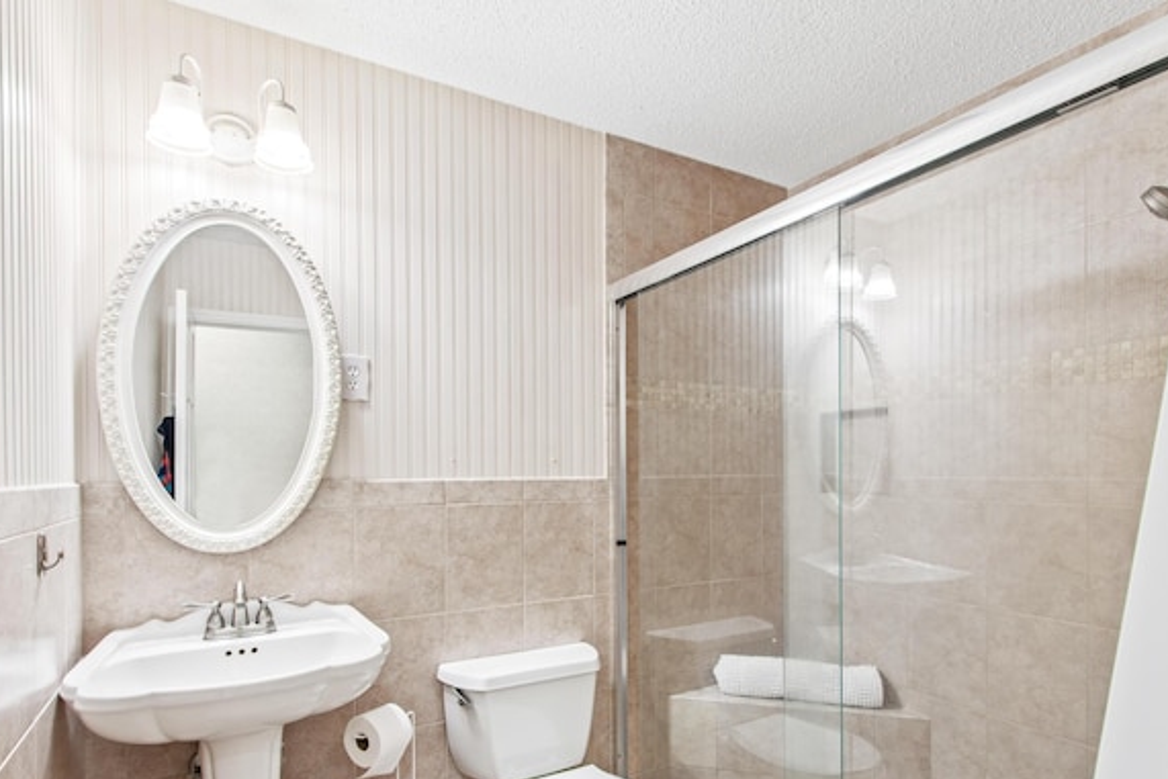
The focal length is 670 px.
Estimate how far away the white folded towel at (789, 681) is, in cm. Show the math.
Edge pixels: (712, 672), (885, 689)
Real span ≈ 39.7 cm
Apparent span = sqrt((885 - 712)^2 + (689 - 672)^2) = 174 px
Depth = focal length * real span / apparent span = 670 * 39.7 / 174 = 152.9 cm
